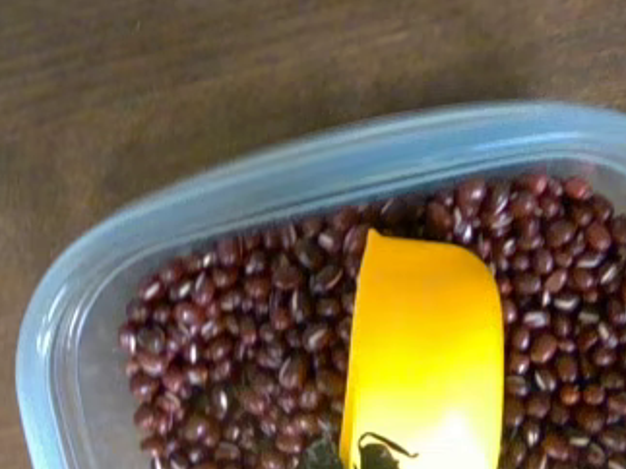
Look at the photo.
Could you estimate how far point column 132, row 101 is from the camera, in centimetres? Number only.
21.3
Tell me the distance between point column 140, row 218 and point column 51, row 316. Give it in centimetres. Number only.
3.0
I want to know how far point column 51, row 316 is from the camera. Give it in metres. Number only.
0.140
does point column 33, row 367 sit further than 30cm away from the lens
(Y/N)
N.
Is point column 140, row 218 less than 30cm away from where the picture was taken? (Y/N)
Y.
